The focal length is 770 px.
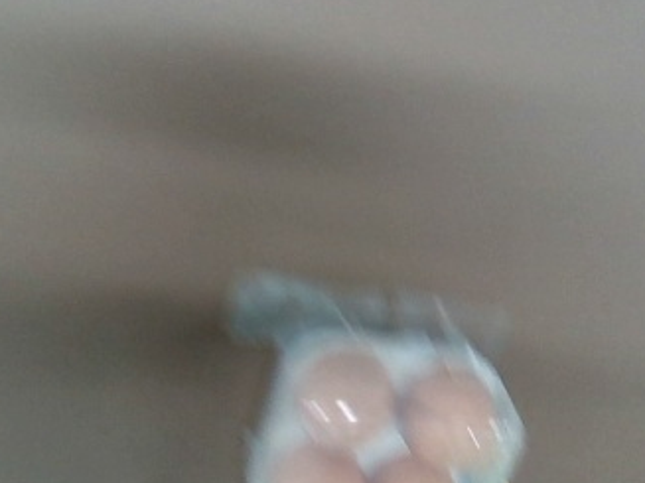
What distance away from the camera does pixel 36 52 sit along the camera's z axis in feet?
0.918

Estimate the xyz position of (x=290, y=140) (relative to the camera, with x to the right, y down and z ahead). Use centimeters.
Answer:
(-1.3, -4.1, 31.5)

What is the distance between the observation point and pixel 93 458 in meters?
0.356

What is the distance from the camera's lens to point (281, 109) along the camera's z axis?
0.309 metres

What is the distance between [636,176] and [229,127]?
18.8cm

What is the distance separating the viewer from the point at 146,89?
29.4 centimetres

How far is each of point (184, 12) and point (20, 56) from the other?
2.46 inches

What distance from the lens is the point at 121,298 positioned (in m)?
0.327

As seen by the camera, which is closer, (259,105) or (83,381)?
(259,105)

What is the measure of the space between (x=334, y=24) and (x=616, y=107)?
133 mm

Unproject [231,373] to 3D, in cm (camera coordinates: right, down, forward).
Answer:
(-4.2, 6.1, 35.3)

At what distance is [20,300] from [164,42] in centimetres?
12.4

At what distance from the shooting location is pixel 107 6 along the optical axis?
0.279 m

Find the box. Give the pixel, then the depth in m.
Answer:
(383, 450), 0.335 m

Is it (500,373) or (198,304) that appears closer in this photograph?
(198,304)

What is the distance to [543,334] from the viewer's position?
14.84 inches

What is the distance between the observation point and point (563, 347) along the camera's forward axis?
1.253 ft

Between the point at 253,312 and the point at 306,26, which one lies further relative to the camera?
the point at 253,312
